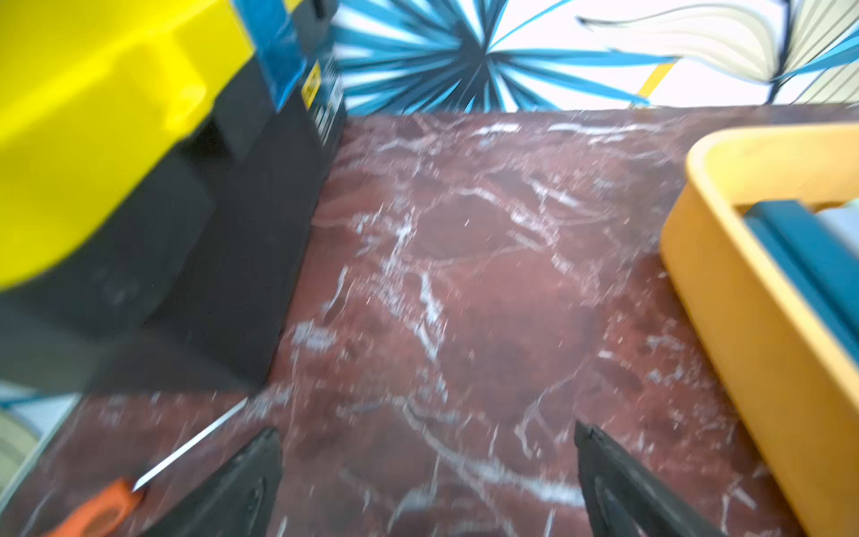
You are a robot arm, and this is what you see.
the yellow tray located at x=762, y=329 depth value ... 13.4 cm.
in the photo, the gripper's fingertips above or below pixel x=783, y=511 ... Above.
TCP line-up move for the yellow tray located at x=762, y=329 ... Right: 14.9 cm, then up: 0.5 cm.
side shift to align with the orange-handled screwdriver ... Left: 15.7 cm.
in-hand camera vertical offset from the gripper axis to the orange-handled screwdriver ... Down: 7.7 cm.
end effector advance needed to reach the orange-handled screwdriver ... 1.9 cm.
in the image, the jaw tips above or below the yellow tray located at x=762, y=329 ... Below.
